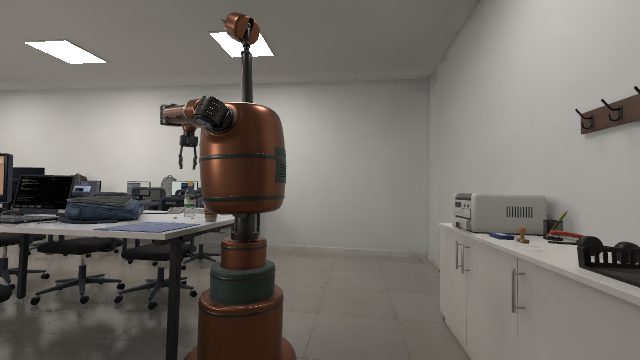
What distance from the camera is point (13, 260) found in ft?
11.699

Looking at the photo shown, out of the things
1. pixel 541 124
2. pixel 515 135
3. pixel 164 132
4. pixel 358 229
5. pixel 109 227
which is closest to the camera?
pixel 109 227

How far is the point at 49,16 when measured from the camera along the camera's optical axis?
2950mm

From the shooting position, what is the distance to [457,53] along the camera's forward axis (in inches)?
123.41

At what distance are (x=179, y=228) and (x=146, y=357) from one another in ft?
2.748

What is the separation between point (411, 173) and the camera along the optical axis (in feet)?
14.071

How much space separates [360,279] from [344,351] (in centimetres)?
144.4

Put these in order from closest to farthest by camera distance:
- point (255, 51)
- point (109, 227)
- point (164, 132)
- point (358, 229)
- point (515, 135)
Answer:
point (109, 227)
point (515, 135)
point (255, 51)
point (358, 229)
point (164, 132)

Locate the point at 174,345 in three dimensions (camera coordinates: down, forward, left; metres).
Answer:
(0.820, 1.409, 0.721)

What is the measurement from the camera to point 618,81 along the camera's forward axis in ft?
3.903

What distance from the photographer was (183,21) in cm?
298.5

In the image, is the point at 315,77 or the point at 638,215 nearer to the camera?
the point at 638,215

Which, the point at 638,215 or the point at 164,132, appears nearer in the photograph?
the point at 638,215

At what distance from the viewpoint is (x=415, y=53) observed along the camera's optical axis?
355.5 cm

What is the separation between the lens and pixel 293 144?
14.895 feet

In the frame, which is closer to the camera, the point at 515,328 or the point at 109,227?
the point at 515,328

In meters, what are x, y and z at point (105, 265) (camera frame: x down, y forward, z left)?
(1.032, 3.433, 2.590)

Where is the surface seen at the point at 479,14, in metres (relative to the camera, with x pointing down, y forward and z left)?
(-1.500, 2.578, -1.446)

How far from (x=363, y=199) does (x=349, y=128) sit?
3.689 ft

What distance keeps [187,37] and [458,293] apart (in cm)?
369.7

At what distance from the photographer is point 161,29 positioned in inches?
123.82

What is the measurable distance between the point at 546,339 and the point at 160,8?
12.092 ft

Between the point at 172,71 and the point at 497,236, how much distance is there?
15.168ft
